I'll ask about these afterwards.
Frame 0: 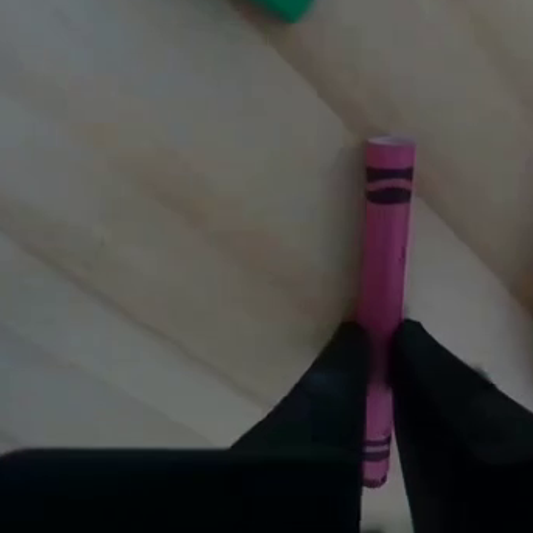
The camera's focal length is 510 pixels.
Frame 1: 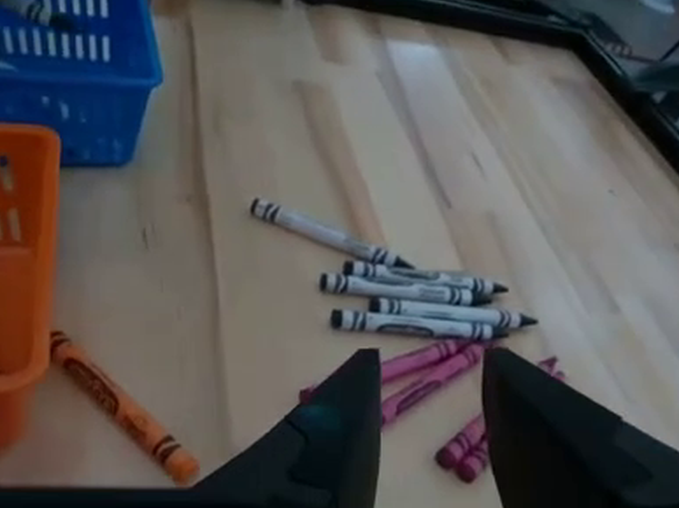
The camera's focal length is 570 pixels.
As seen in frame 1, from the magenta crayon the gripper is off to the left.
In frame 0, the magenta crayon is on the right.
